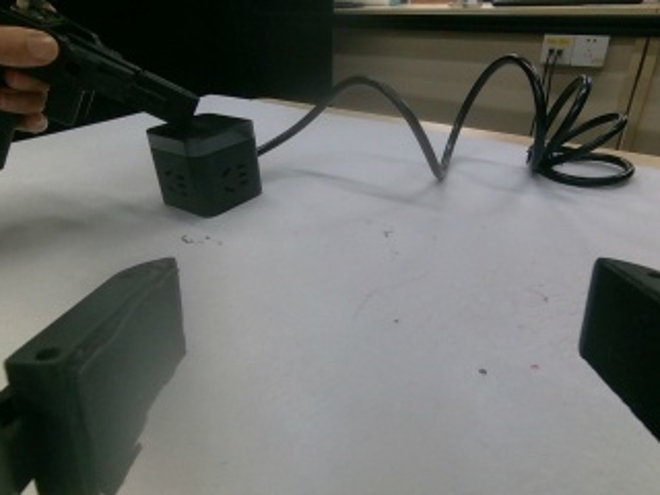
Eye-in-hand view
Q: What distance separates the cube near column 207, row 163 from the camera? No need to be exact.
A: 0.30 meters
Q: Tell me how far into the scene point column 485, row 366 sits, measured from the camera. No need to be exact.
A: 0.18 meters
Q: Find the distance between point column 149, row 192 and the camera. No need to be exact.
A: 0.36 meters
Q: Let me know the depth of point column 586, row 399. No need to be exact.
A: 0.17 meters
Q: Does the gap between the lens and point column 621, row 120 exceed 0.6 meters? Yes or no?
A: no
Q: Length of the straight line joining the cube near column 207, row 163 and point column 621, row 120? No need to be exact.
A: 0.30 meters
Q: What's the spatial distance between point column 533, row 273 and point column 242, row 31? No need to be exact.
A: 1.10 meters
